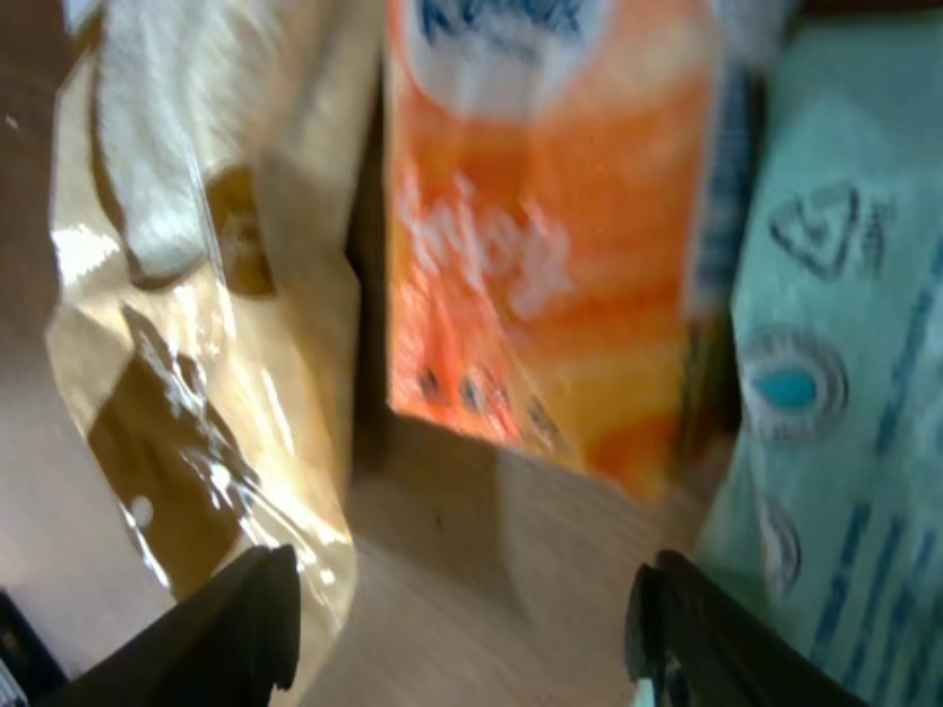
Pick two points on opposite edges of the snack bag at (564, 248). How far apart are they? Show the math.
True span: about 4.9 cm
Edge pixels: (389, 248), (733, 248)
Apparent span = 733 - 389 = 344 px
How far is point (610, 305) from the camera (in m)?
0.079
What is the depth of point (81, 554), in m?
0.308
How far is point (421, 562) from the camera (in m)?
0.155
